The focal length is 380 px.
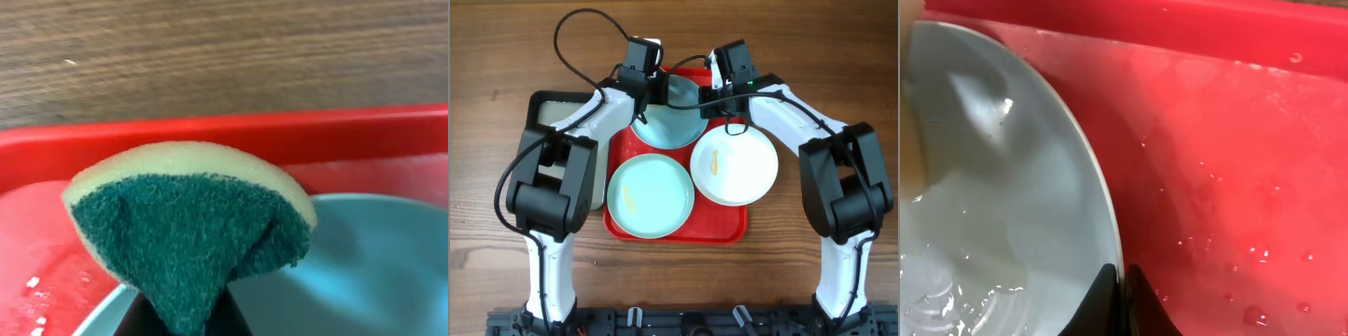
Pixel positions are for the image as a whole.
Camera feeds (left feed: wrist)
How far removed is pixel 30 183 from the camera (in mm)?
112

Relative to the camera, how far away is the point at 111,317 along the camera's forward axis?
10.2 cm

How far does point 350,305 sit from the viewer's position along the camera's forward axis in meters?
0.12

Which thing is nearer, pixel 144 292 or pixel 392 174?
pixel 144 292

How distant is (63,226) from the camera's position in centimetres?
11.2

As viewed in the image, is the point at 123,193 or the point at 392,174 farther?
the point at 392,174

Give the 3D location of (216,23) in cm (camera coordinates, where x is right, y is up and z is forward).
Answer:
(-0.3, 5.2, 13.6)

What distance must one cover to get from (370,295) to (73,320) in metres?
0.09

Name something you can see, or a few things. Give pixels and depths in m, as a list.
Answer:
- green-and-yellow sponge [188, 220]: 0.075 m

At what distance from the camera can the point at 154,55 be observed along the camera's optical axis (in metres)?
0.13

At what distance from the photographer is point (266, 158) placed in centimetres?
12.3

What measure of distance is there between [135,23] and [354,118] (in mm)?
80

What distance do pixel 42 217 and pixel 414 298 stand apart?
0.12 m

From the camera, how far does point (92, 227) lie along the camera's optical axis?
0.07 meters

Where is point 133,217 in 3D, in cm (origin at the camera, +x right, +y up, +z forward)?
(-1.8, -1.0, 7.5)

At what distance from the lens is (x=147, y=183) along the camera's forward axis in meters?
0.07

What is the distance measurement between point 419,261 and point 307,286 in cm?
3.5

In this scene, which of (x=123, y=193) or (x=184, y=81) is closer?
(x=123, y=193)
